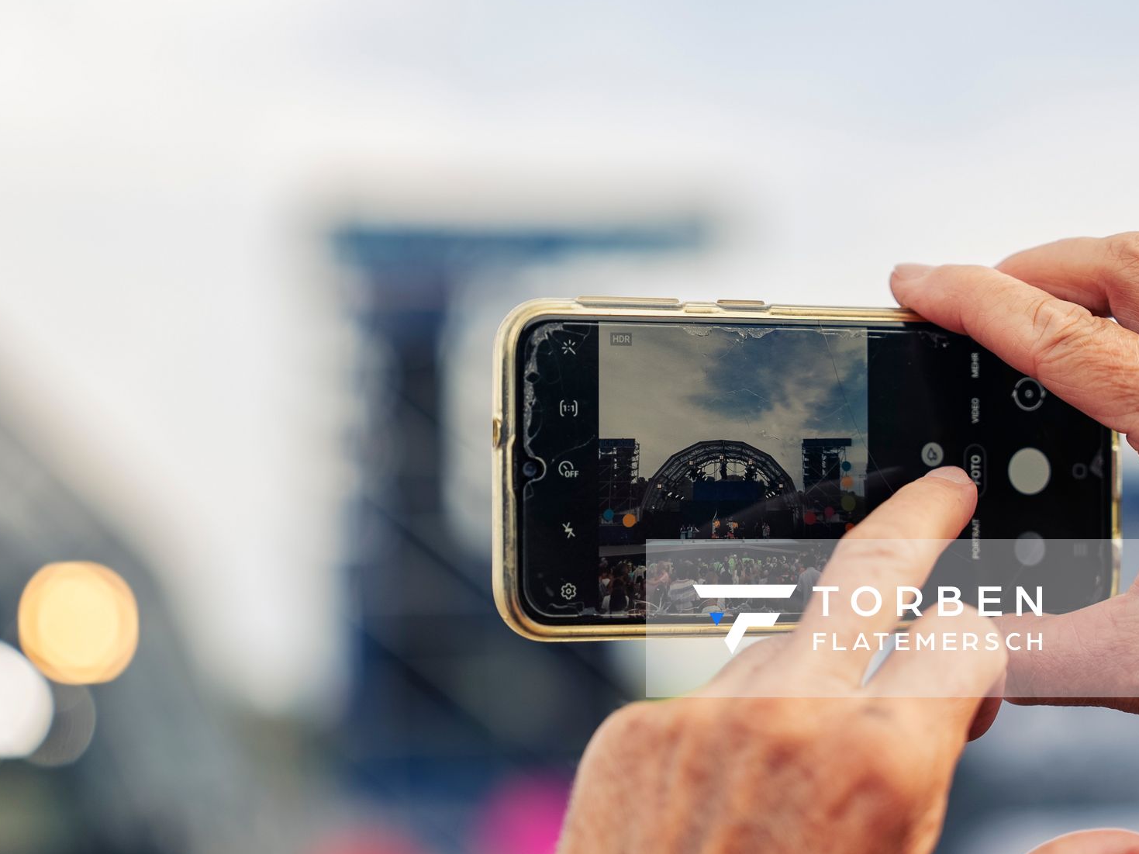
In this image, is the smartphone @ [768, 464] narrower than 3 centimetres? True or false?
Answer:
False
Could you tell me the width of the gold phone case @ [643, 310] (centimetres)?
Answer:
8.4 centimetres
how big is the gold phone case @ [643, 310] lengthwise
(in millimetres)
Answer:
155 millimetres
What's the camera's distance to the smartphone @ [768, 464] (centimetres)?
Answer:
23.3 centimetres
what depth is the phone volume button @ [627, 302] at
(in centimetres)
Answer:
23.2 centimetres
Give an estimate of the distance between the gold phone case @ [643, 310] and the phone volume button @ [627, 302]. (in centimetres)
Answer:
0.5 centimetres
